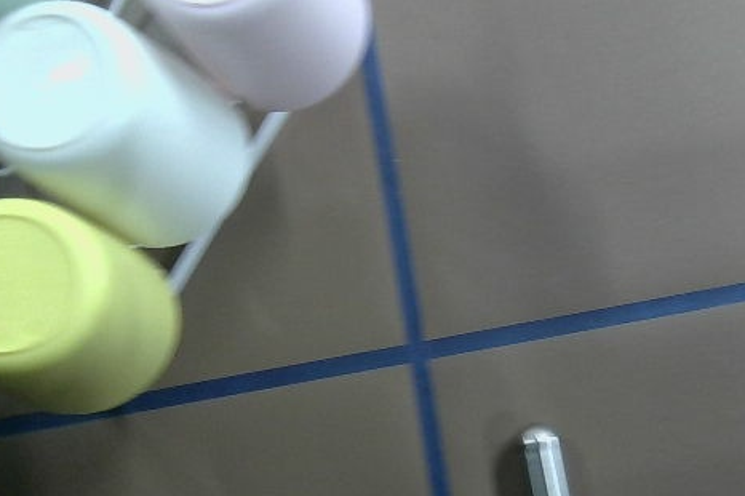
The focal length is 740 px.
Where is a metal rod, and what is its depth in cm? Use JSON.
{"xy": [542, 455], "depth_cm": 36.4}
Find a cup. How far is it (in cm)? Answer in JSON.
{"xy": [91, 111], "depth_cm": 23.4}
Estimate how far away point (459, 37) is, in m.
0.393
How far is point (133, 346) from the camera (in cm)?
27.0
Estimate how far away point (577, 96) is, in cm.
39.1
